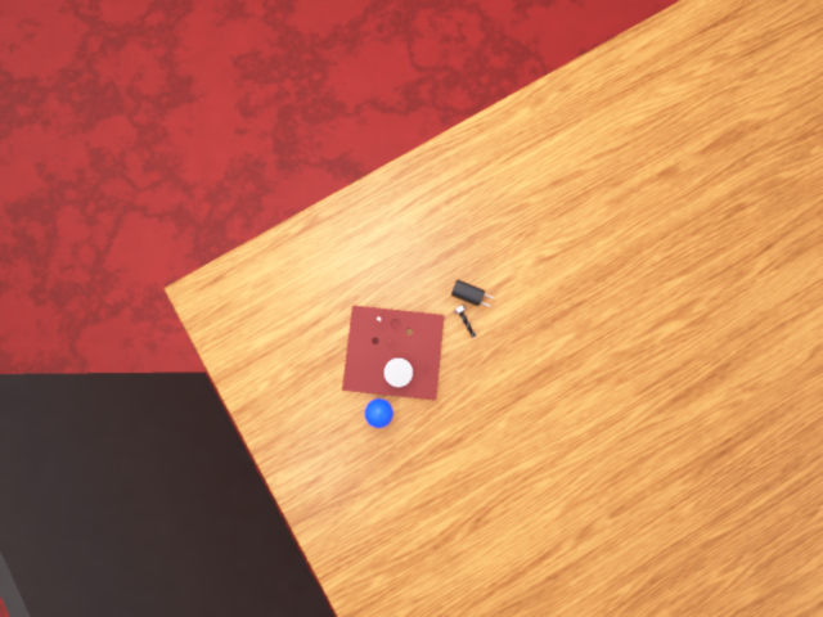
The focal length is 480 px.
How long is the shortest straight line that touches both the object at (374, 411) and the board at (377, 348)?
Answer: roughly 0.007m
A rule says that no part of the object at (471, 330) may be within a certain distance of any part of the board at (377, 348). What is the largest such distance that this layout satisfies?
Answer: roughly 0.014m
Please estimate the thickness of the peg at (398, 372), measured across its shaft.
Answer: roughly 0.039m
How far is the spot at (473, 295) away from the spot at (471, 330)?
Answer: roughly 0.052m
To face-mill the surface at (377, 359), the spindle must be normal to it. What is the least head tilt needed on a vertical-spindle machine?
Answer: roughly 0 deg
